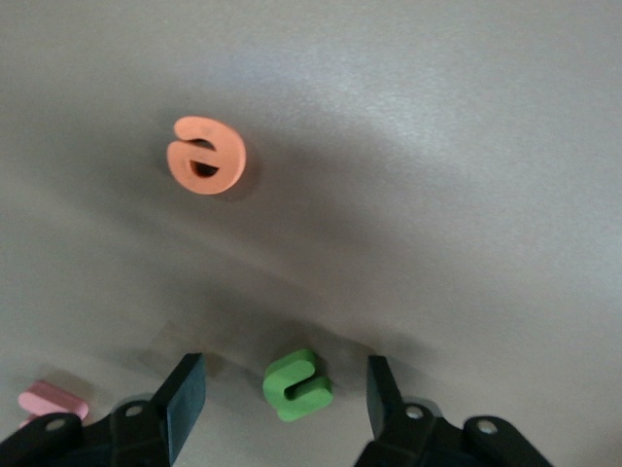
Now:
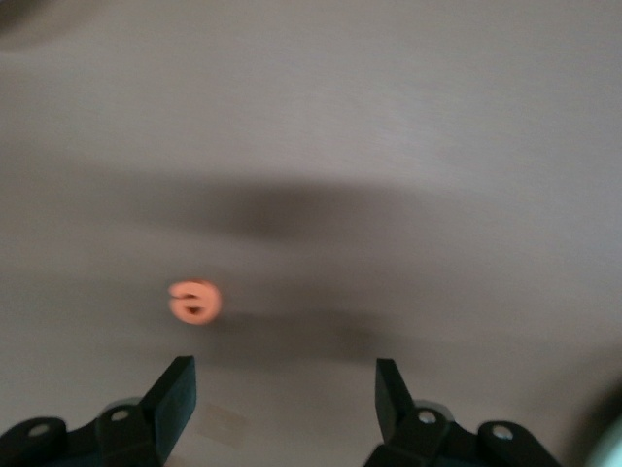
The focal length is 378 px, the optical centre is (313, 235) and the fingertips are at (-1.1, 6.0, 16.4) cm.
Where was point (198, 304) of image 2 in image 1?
[212, 159]
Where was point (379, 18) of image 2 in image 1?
out of view
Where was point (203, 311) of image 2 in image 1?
[217, 174]
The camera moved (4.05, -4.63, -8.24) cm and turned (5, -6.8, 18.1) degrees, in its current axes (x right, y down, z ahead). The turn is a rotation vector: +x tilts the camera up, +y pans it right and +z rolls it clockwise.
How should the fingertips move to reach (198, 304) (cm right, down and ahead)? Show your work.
Match in image 1: (212, 159)
Lens distortion: small
Without the rotation = (212, 159) rotated by (-5, 6.8, -18.1) degrees = (246, 221)
Parallax in y = 221 − 304 = -83 px
Pixels from centre = 221 − 235 = -14 px
Depth = (focal length × move down − pixels from centre × move ahead) / parallax = (378 × (-4.63) − (-14) × (-8.24)) / (-83) = (-1750.14 − 115.36) / (-83) = -1865.5 / (-83) = 22.5 cm
Right of the camera = (x − centre x) × depth / focal length = (198 − 313) × 22.5 / 378 = -6.8 cm
Down from the camera = (y − centre y) × depth / focal length = (304 − 235) × 22.5 / 378 = 4.1 cm
Offset = (right, down, depth) − fingertips = (-6.8, 4.1, 22.5) − (-1.1, 6.0, 16.4) = (-5.7, -1.9, 6.1) cm
Between the fingers? no
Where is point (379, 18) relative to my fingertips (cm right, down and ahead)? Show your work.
Match in image 1: out of view, so can't triangulate
Depth ≈ 19.0 cm
Right of the camera = (x − centre x) × depth / focal length = (379 − 313) × 19.0 / 378 = 3.3 cm
Down from the camera = (y − centre y) × depth / focal length = (18 − 235) × 19.0 / 378 = -10.9 cm
Offset = (right, down, depth) − fingertips = (3.3, -10.9, 19.0) − (-1.1, 6.0, 16.4) = (4.4, -16.9, 2.6) cm
Between the fingers? no
